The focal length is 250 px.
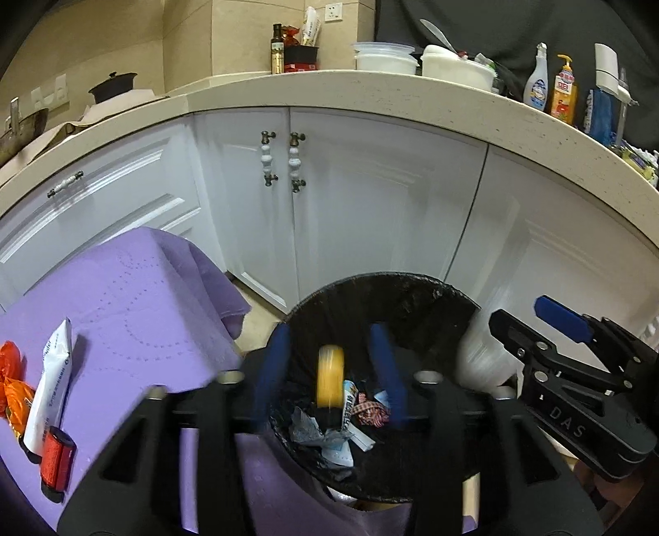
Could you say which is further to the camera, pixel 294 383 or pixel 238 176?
pixel 238 176

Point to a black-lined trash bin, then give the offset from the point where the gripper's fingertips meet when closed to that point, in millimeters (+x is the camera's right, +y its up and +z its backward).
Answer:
(382,289), offset (68, 5, -201)

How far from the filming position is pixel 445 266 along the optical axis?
1.263ft

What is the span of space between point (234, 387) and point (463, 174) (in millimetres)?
342

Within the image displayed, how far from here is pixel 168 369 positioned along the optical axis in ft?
0.47

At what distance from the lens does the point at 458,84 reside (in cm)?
20.4

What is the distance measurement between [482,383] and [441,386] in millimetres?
263

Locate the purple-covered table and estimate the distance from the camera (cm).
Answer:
(136, 296), 18.8 cm

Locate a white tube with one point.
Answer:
[50, 383]

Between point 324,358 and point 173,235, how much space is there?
290 mm

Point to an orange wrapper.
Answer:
[11,384]

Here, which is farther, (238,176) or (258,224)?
(258,224)

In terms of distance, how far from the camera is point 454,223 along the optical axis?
1.113 ft

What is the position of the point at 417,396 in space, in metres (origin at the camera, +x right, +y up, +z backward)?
(0.030, -0.046, -0.078)

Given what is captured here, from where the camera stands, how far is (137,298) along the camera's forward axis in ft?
0.61

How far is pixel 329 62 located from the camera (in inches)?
30.37

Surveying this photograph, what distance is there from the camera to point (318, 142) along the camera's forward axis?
401mm

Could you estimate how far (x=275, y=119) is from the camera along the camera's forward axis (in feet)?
1.38

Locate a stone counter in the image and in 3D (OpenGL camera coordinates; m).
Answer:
[370,95], at (0.051, 0.226, -0.277)

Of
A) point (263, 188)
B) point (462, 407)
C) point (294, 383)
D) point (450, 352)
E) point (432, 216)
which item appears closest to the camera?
point (462, 407)

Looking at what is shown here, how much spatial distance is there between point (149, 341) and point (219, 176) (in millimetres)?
608

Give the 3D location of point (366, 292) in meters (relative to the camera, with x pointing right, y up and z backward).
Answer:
(0.046, -0.033, -0.328)
